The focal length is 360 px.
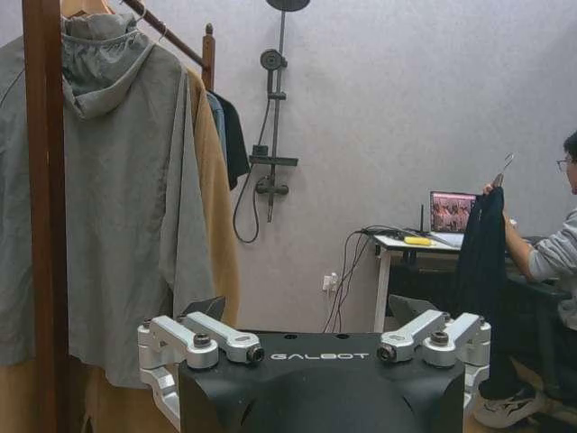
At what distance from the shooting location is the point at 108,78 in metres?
0.629

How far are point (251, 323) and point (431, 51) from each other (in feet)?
6.415

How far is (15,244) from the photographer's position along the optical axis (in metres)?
0.683

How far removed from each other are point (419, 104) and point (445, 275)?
1.028 meters

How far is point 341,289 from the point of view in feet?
7.191

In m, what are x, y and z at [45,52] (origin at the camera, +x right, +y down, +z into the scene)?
(-0.393, -0.273, 0.566)

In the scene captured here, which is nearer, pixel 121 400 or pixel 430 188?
pixel 121 400

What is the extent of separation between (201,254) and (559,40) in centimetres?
251.1

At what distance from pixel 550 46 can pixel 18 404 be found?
285.8cm

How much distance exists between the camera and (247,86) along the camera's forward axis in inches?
81.11

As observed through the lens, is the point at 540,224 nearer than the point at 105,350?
No

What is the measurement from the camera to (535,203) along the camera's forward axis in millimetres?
2178

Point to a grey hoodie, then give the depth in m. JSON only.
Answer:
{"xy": [127, 198], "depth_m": 0.663}

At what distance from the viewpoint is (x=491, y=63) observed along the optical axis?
6.788 feet

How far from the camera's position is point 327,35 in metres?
2.034

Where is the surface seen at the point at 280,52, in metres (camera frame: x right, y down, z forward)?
(-0.050, -0.955, 1.995)

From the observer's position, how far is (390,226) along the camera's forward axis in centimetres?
217.3
